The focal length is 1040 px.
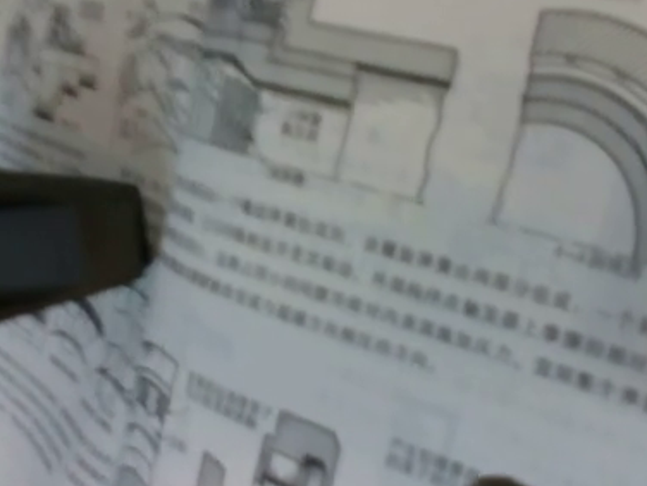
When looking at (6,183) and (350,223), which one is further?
(6,183)

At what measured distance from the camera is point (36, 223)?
241mm

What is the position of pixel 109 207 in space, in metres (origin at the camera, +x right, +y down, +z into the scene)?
(-0.050, -0.008, 0.244)

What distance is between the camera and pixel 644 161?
0.501ft

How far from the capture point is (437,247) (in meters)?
0.171

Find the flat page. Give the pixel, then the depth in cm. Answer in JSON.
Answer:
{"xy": [522, 269], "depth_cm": 16.2}

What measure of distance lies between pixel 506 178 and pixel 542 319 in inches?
0.91

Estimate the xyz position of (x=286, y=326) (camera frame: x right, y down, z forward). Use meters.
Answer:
(-0.007, 0.015, 0.191)

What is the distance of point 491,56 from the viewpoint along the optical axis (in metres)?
0.169

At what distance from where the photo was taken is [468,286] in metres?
0.167

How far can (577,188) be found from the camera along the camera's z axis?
158 millimetres

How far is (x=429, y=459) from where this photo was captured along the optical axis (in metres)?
0.167

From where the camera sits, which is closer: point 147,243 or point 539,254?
point 539,254

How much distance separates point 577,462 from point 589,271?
0.028 meters

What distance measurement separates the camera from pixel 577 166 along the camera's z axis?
0.521ft

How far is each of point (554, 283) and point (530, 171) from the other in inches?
0.71

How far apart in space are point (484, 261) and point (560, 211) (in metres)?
0.014
